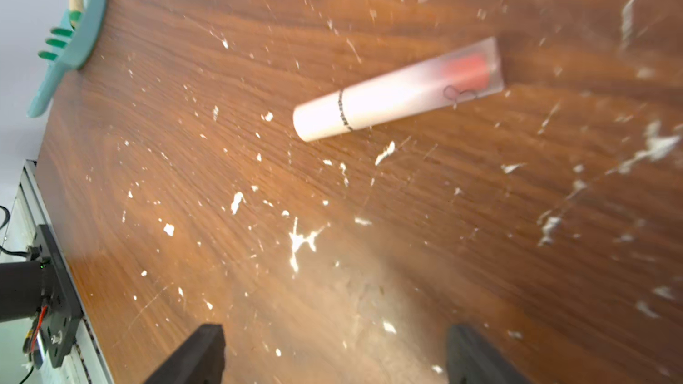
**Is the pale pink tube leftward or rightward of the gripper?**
right

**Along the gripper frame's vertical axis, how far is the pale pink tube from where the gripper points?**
54mm up

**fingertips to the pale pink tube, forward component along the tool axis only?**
~66mm

